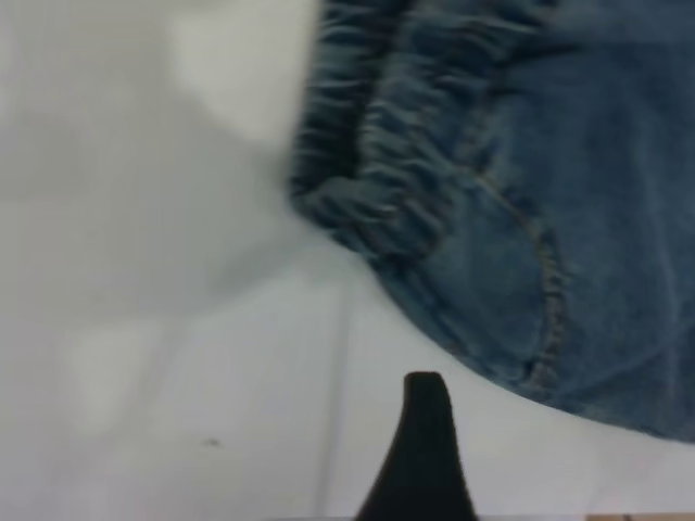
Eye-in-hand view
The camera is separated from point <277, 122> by 21.8 cm.
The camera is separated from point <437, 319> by 25.2 cm.
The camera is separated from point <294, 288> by 23.5 cm.
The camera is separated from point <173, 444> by 23.5 cm.
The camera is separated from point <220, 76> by 20.9 cm.
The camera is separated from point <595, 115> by 25.2 cm.
